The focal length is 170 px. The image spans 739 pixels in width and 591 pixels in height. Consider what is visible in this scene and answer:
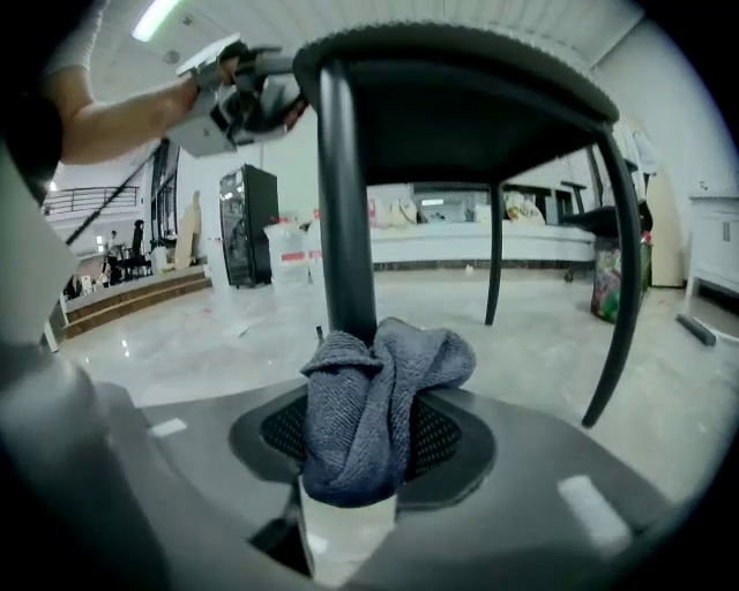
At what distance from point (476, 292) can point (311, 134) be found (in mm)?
2283

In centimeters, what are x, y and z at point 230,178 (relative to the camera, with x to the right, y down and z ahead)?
(-119.8, -99.3, 110.9)

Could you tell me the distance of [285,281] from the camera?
3.898ft

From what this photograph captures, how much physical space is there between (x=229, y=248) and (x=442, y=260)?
186.8 centimetres

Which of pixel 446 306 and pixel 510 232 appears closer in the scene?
pixel 446 306

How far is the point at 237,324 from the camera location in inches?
22.92

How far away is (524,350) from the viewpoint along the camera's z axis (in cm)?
29.5

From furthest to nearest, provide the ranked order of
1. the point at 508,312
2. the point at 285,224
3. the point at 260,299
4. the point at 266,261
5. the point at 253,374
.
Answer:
the point at 266,261
the point at 285,224
the point at 260,299
the point at 508,312
the point at 253,374

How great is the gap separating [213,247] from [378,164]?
1938mm

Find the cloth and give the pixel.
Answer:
[381,393]

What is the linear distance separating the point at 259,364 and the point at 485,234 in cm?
164.5

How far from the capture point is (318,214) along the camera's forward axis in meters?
1.084

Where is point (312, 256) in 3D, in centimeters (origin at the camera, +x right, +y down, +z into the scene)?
(-39.7, -25.4, 117.6)

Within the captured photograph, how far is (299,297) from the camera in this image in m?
0.920

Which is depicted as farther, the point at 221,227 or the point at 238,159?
the point at 238,159

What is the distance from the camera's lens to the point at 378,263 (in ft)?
5.131

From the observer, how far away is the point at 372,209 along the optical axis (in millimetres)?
1428

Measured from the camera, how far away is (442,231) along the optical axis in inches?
52.71
